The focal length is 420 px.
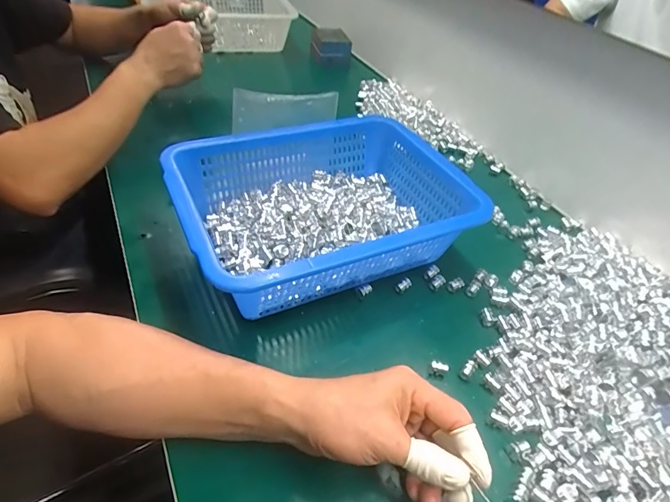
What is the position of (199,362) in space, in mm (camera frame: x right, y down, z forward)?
(-101, 83, 314)

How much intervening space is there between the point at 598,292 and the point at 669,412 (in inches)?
5.63

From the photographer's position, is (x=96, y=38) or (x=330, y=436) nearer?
(x=330, y=436)

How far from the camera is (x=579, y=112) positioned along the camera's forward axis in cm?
93.6

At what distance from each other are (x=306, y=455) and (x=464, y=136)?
600 mm

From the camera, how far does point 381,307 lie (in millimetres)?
448

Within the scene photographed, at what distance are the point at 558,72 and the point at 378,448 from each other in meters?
0.936

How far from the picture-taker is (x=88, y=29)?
667mm

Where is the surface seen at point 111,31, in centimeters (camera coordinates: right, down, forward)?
(-35.7, -35.1, 67.3)

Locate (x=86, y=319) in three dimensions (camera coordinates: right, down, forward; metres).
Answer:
(-0.195, 0.054, 0.331)

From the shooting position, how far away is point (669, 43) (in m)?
1.032

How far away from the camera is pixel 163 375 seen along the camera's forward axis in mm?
302

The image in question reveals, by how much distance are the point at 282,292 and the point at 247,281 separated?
0.211ft

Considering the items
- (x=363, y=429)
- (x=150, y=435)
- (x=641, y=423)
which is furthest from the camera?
(x=641, y=423)

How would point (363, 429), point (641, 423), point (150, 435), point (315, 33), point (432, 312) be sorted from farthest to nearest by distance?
point (315, 33), point (432, 312), point (641, 423), point (150, 435), point (363, 429)

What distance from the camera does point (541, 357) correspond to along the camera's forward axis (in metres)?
0.403

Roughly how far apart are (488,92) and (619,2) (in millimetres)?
419

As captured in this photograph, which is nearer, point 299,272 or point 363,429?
point 363,429

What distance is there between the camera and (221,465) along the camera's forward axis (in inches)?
12.29

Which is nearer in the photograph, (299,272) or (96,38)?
(299,272)

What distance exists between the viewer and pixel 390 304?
45.2cm

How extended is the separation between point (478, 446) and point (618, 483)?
0.130m

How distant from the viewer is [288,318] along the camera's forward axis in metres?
0.429
